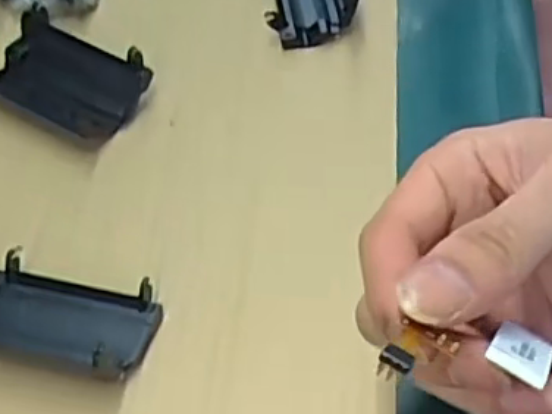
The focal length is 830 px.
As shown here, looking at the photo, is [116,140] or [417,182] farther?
[116,140]

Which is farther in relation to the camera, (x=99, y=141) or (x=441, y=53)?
(x=441, y=53)

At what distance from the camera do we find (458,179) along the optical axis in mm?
250

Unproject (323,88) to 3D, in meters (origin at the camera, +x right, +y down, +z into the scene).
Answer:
(0.024, -0.057, 0.406)

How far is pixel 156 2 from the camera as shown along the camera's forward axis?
42.8 centimetres

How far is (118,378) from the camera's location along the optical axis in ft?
1.000

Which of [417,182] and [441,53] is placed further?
[441,53]

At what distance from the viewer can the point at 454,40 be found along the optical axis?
42.5cm

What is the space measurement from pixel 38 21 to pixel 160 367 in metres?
0.185

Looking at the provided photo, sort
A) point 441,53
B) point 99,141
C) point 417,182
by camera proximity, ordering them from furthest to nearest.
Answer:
point 441,53, point 99,141, point 417,182

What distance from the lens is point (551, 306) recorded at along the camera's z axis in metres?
0.259

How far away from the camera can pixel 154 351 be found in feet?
1.019

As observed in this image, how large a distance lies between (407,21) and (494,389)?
0.250 m

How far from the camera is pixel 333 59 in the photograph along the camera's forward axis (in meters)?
0.407

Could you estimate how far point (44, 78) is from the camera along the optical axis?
400mm

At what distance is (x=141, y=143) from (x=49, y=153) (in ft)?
0.131

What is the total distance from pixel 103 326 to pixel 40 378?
2.8 cm

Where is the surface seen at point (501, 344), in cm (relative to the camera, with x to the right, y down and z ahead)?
(5.8, 3.5, 20.9)

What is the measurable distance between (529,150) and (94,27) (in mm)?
256

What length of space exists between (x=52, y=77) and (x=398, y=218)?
220 mm

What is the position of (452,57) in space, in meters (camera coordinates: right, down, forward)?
(0.090, -0.076, 0.420)

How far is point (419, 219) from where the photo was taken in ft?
0.796

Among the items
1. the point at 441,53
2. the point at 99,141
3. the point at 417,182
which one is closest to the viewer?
the point at 417,182
